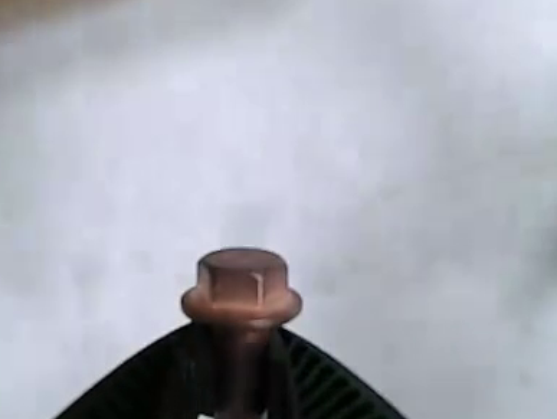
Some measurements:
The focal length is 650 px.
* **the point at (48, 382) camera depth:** 234 mm
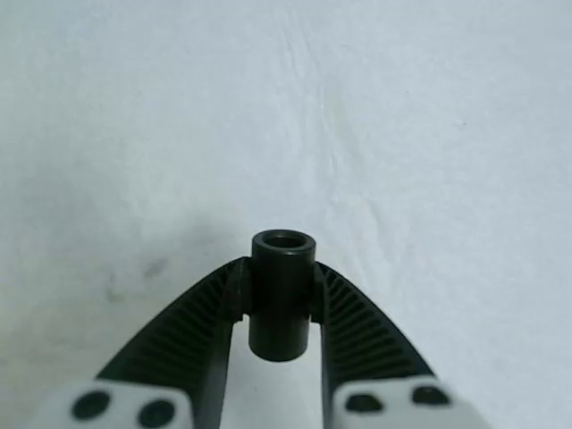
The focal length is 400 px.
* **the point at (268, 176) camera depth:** 185 mm
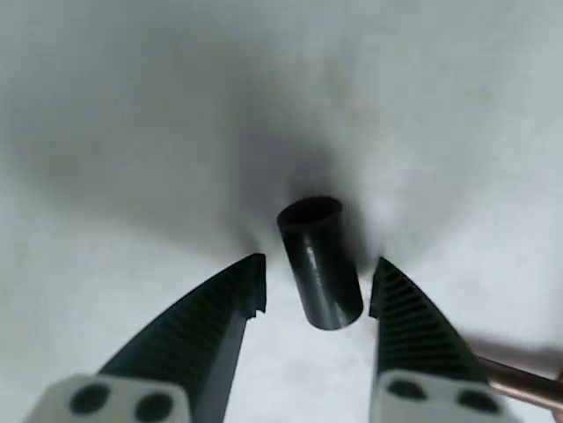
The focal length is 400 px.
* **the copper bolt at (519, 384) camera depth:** 130 mm
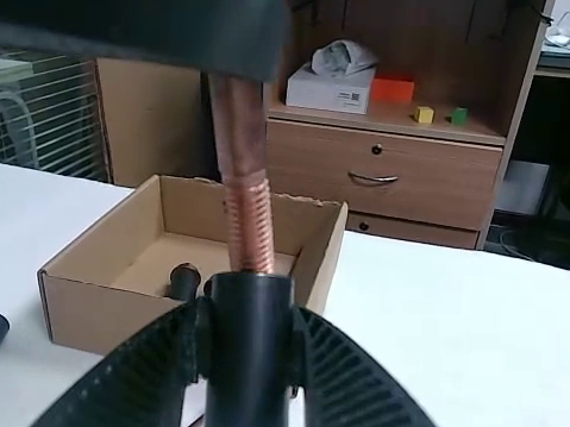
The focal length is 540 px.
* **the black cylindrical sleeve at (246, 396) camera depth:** 120 mm
